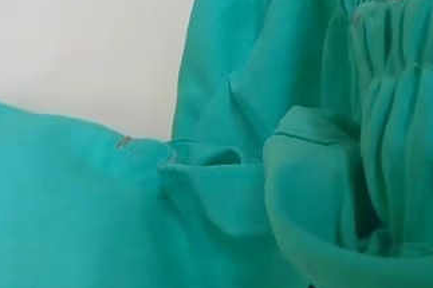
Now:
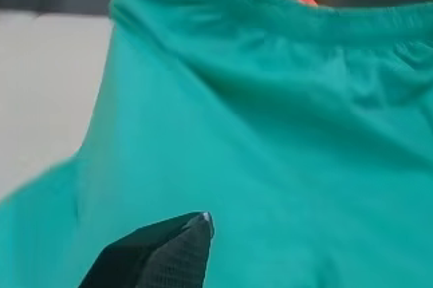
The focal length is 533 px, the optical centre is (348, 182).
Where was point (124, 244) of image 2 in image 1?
on the gripper
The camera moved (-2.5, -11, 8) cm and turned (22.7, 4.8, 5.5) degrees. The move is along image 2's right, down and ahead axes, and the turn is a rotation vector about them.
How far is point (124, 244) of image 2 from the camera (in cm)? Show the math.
Match in image 1: it moves with the camera, so can't triangulate
Estimated depth ≈ 8.1 cm
